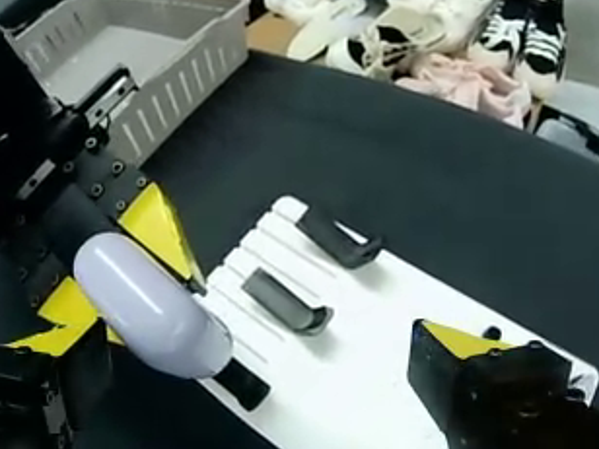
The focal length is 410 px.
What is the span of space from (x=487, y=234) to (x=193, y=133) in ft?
0.989

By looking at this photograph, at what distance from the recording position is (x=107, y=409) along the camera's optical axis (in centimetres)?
26.8

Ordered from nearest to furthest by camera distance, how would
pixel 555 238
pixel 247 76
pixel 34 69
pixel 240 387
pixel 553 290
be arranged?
pixel 240 387, pixel 553 290, pixel 555 238, pixel 247 76, pixel 34 69

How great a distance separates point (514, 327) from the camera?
26.1 cm

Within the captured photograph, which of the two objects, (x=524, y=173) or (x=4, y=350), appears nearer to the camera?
(x=4, y=350)

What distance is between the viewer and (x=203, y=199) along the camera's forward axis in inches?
14.33

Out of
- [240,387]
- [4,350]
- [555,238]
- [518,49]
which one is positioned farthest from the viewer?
[518,49]

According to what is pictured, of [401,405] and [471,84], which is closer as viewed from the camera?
[401,405]

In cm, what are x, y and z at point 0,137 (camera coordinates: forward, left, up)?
(14.5, 13.3, 3.6)

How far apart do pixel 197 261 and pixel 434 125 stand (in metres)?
0.254

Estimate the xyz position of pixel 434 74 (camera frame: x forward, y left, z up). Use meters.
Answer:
(0.680, -0.250, 0.264)

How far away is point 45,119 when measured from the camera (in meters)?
0.151

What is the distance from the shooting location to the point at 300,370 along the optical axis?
269 millimetres

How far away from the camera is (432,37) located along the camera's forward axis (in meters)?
0.721

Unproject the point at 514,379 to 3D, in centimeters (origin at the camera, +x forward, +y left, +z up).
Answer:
(6.8, -4.2, -3.1)

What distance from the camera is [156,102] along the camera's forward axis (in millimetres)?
367

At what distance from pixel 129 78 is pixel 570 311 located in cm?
33.5

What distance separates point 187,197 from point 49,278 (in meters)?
0.237

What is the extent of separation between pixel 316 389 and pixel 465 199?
19.6 centimetres

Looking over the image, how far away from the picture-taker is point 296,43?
84.4cm

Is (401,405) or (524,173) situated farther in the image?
(524,173)

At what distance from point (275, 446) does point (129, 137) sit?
299mm

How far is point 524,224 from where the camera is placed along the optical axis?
1.015 feet
